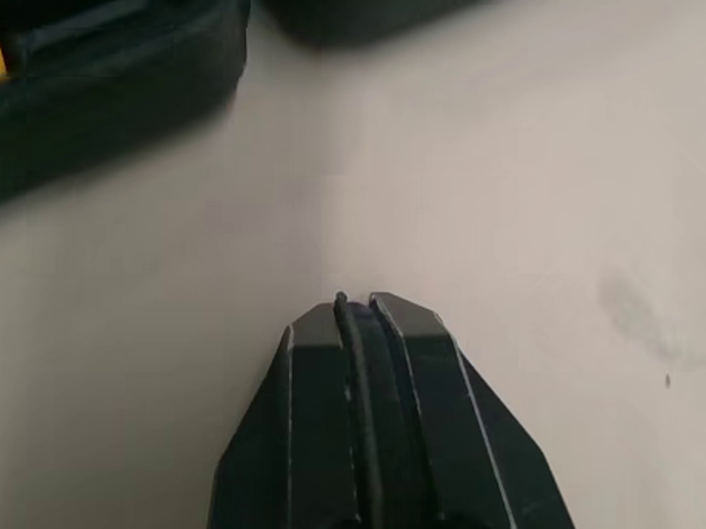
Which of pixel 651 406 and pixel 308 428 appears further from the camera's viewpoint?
pixel 651 406

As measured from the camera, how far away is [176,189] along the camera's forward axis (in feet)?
0.34

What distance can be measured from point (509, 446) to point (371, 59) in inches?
3.12

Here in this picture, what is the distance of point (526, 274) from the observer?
0.11 metres

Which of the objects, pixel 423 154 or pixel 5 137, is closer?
pixel 5 137

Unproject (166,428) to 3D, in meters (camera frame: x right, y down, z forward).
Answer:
(-0.028, 0.025, 0.090)

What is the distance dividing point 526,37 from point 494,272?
5.0 centimetres

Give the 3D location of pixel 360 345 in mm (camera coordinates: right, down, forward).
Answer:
(1, 10, 75)

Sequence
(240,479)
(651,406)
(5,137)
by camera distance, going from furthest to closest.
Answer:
(651,406) > (5,137) > (240,479)

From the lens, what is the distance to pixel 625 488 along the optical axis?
0.10 m

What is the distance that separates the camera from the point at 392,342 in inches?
2.97

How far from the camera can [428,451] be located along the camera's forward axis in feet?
0.20

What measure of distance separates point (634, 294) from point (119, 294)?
0.287 feet

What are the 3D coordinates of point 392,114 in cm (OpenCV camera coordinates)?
(0.7, -2.8, 11.4)

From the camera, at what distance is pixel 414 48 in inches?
4.63

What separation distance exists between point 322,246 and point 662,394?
62 millimetres

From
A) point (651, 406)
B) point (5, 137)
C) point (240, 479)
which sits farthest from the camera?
point (651, 406)

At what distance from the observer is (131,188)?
0.10 metres

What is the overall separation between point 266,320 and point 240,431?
3.3 cm

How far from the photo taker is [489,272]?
0.347 feet

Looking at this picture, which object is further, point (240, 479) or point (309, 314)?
point (309, 314)

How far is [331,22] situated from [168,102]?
0.107 ft

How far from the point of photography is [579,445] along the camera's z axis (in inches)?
3.87
